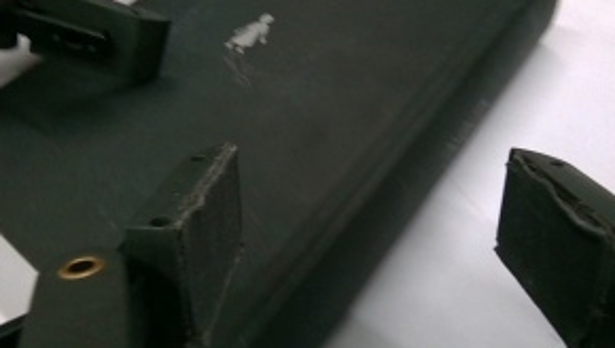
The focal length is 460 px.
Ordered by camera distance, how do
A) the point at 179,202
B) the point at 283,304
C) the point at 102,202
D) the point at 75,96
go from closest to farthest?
the point at 179,202
the point at 283,304
the point at 102,202
the point at 75,96

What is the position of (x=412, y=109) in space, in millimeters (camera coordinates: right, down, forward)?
(35, -22, 152)

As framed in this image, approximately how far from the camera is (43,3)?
0.17 meters

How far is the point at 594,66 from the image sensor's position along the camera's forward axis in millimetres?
191

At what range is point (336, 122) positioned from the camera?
15.0cm

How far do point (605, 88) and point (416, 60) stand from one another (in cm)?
8.7

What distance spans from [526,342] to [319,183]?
3.03 inches

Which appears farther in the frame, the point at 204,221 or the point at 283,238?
the point at 283,238

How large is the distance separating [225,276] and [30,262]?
0.234ft

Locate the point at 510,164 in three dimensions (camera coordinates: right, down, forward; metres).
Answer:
(0.042, -0.002, 0.094)

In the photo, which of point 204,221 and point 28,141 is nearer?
point 204,221

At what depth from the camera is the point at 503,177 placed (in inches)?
6.58

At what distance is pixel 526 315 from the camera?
0.452ft

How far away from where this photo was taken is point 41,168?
0.16m

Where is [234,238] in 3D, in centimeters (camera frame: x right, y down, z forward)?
(-1.5, 1.3, 9.4)

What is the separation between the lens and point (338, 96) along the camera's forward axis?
16.0 centimetres

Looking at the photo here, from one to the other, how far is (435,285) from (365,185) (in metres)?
0.04

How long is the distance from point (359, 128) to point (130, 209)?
0.243 feet

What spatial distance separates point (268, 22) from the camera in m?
0.19

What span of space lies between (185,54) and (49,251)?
9.2 cm

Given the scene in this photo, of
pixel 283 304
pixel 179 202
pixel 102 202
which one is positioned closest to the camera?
pixel 179 202

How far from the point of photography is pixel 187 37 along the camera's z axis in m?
0.19

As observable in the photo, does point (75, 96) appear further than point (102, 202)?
Yes
